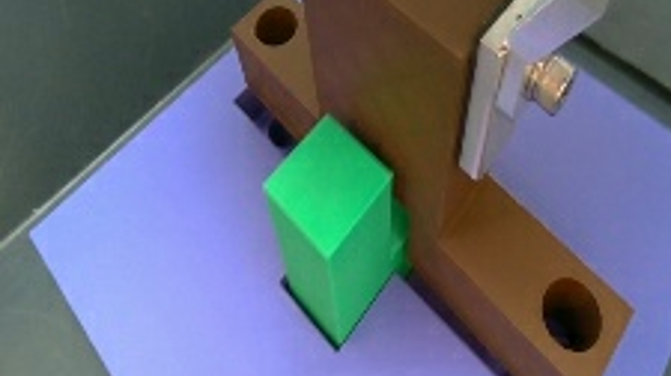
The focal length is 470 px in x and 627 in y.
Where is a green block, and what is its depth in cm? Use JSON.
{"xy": [338, 228], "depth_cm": 14.3}
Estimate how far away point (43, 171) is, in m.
0.268
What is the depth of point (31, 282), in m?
0.251
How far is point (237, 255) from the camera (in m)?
0.199
